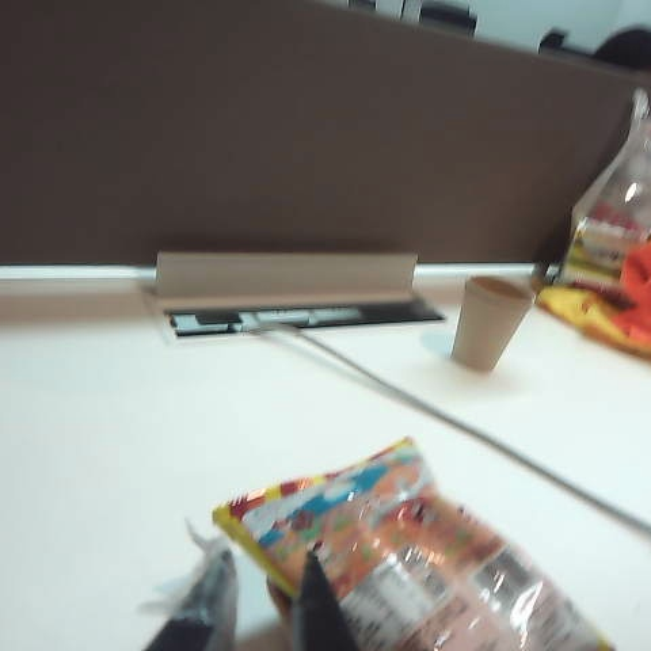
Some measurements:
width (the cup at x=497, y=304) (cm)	6
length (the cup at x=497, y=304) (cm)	11
